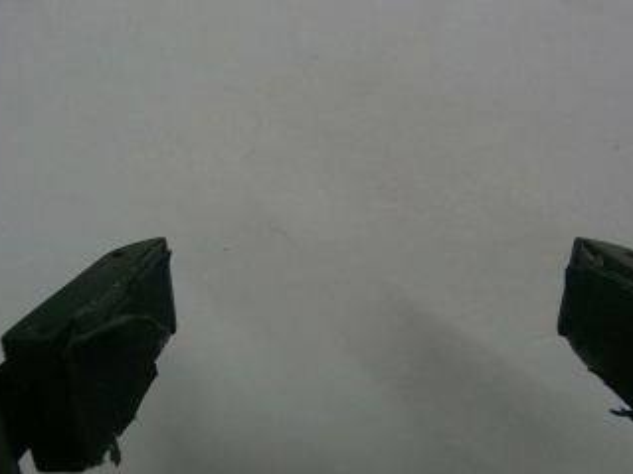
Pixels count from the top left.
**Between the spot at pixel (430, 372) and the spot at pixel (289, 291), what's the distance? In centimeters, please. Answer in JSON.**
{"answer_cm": 5.4}

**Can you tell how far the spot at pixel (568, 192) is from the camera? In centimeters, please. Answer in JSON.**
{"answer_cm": 15.5}

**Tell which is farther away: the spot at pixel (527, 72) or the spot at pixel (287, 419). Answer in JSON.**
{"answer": "spot at pixel (527, 72)"}

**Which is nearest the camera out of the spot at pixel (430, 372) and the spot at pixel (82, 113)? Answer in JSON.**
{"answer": "spot at pixel (430, 372)"}

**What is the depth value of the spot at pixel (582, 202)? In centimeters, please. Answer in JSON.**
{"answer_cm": 15.3}

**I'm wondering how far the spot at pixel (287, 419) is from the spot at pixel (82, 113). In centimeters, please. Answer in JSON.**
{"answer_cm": 16.4}

